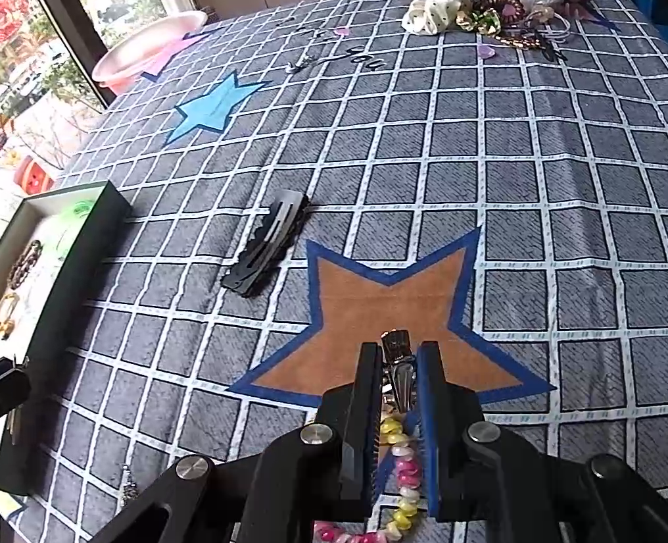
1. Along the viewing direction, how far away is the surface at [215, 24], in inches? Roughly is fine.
Looks like 24 inches.
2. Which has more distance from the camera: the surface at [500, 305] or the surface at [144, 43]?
The surface at [144, 43] is farther.
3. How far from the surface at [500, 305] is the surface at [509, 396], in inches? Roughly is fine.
Just about 2 inches.
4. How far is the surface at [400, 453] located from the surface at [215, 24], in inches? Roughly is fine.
About 28 inches apart.
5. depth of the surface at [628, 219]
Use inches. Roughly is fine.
The depth is 8 inches.
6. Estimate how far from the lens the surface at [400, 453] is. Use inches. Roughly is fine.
About 7 inches from the camera.
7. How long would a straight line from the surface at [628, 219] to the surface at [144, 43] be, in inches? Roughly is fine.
I get 58 inches.
